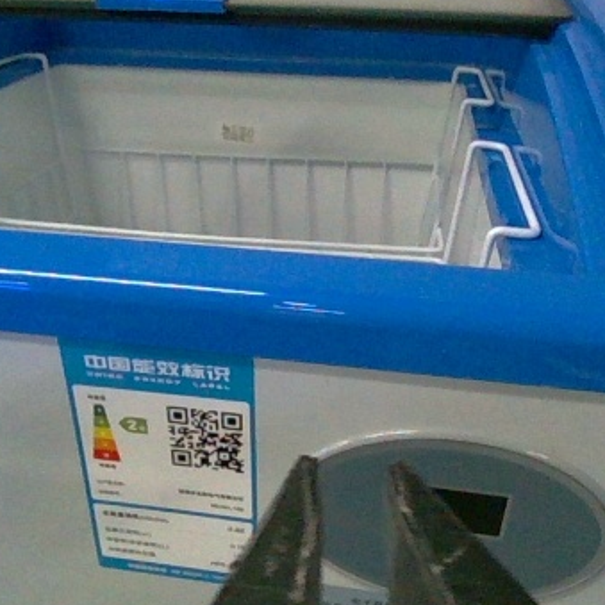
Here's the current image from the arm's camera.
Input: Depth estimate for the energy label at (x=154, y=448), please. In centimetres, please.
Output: 26.7 cm
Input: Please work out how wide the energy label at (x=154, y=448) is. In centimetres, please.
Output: 6.9 cm
